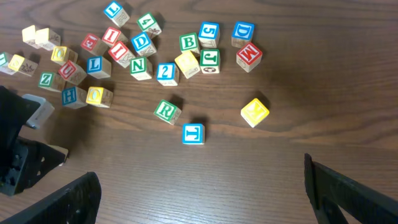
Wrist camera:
Depth of the yellow cube at 255,112 from the viewer in cm?

29.7 cm

How much jaw opening does the yellow cube at 255,112 require in cm?

3.5 cm

